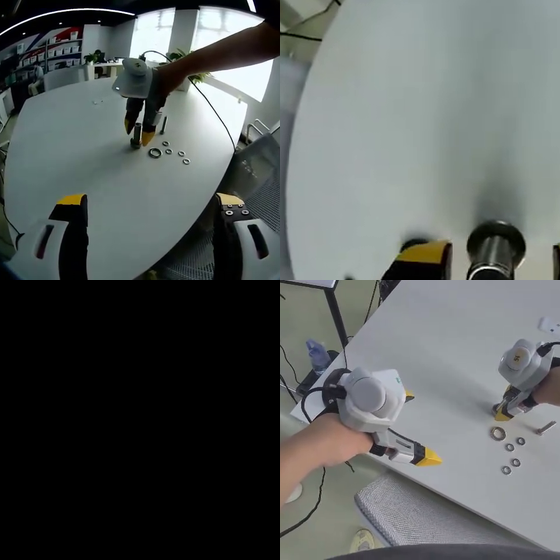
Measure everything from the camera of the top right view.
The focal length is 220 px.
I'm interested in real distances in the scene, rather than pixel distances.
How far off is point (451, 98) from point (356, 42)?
5.47 inches

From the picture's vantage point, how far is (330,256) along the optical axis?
173mm

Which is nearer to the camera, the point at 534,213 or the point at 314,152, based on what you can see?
the point at 534,213

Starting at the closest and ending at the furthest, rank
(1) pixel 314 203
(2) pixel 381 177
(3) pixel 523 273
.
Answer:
(3) pixel 523 273, (2) pixel 381 177, (1) pixel 314 203

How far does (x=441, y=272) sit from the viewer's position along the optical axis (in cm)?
7.4

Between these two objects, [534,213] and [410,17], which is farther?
[410,17]

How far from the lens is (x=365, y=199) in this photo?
16.6 centimetres

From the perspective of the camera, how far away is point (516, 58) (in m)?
0.144

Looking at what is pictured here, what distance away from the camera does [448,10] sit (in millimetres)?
182

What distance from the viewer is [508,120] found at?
0.448 feet

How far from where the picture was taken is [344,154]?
18.4 cm

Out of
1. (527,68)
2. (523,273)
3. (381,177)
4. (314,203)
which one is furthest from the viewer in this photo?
(314,203)

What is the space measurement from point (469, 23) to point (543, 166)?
0.447ft

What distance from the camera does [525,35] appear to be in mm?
146

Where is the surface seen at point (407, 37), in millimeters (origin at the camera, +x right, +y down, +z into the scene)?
(-18, -95, 190)

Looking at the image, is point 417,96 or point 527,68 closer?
point 527,68

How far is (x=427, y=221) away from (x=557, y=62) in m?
0.150

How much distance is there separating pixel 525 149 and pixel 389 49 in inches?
5.91

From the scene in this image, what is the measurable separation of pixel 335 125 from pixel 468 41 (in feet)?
0.456

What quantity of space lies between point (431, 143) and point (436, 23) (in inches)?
4.43

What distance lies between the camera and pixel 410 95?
0.560ft

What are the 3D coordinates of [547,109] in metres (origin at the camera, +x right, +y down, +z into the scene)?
(0.084, -0.022, 0.127)

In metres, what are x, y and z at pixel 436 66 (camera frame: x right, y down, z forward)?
(0.010, -0.058, 0.168)
